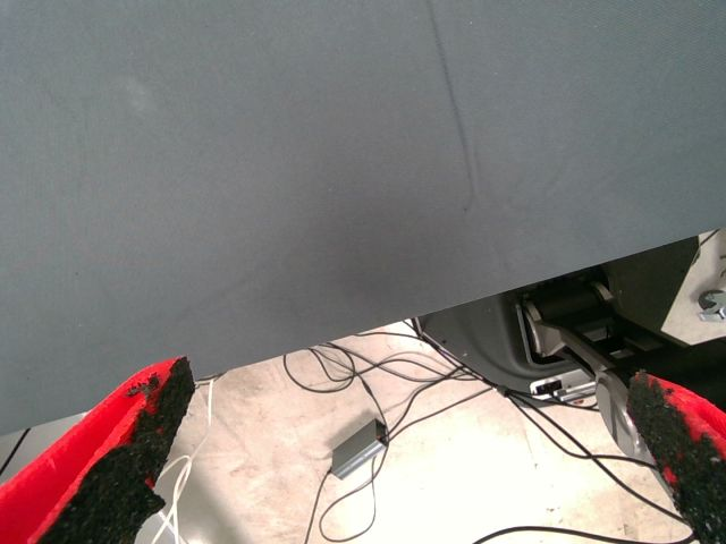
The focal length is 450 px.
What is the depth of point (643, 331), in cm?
75.4
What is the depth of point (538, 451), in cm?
171.6
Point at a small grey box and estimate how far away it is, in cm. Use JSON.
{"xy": [369, 441], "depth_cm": 160.0}
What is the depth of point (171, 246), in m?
0.294
